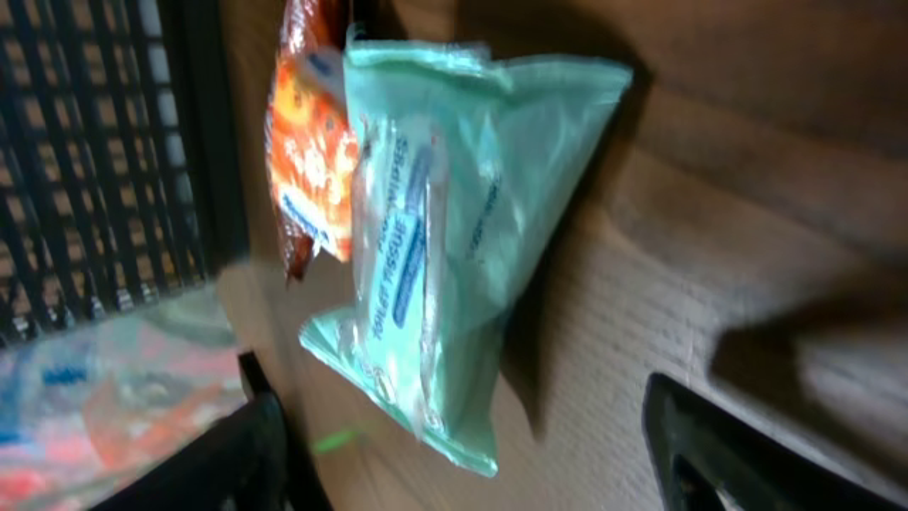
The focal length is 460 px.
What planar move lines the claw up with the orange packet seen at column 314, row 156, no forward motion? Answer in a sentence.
To face the orange packet seen at column 314, row 156 head-on, the hand should translate 0.051 m left and 0.033 m up.
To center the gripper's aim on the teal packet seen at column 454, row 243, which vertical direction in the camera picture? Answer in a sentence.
The gripper, to aim squarely at the teal packet seen at column 454, row 243, must move in the image up.
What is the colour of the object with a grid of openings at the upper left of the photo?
The object with the grid of openings is black.
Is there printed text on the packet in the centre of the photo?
Yes, there is.
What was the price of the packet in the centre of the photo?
The price of the packet cannot be determined from the photo.
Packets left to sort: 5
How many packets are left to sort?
5 packets.
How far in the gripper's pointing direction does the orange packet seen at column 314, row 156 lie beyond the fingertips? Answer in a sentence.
The approach depth from the fingertips to the orange packet seen at column 314, row 156 is about 0.098 m.
